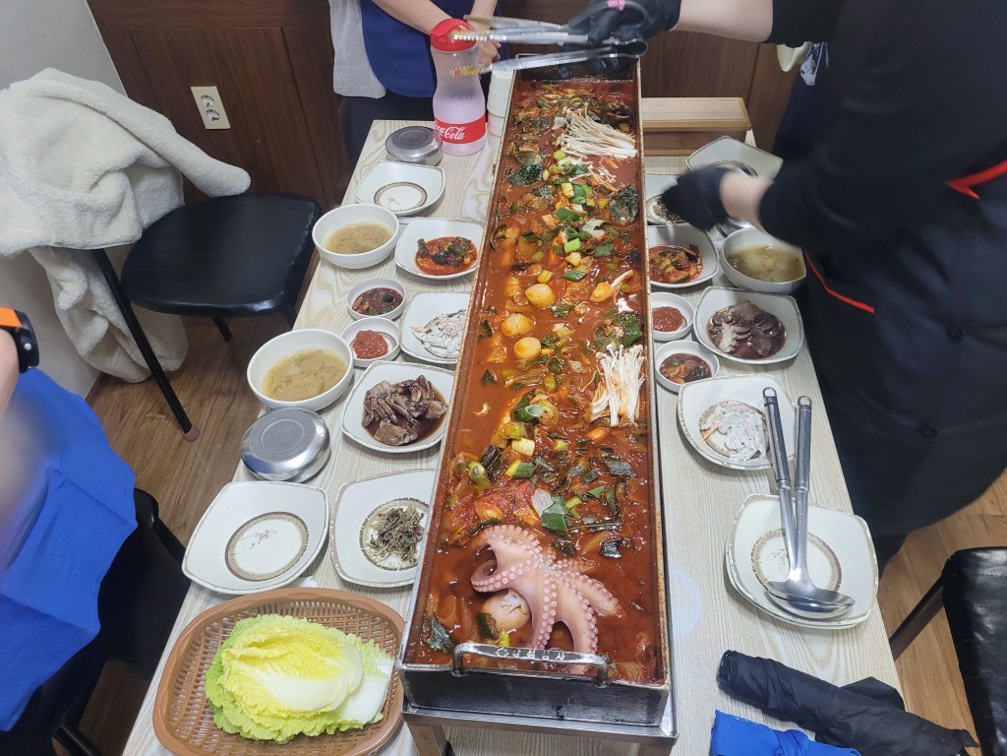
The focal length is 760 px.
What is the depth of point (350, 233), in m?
1.182
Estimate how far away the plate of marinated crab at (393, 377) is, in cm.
98.3
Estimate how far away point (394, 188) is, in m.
1.298
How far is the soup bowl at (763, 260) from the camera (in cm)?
112.0
